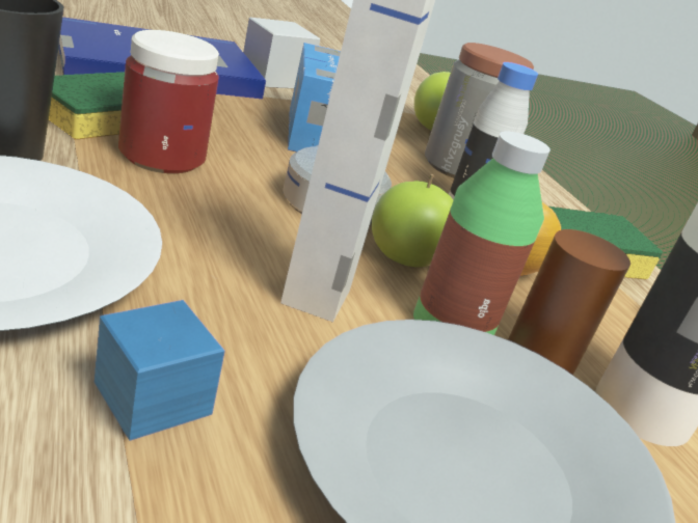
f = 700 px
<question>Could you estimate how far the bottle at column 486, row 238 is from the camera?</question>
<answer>16.0 inches.</answer>
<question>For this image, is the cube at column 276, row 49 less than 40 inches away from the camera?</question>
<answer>Yes.</answer>
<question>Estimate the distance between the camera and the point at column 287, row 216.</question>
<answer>21.4 inches.</answer>
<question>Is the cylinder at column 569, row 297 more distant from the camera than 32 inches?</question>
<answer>No.</answer>
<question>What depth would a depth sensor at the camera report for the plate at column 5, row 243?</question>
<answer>16.3 inches.</answer>
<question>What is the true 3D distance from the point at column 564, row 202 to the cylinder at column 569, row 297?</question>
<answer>13.1 inches.</answer>
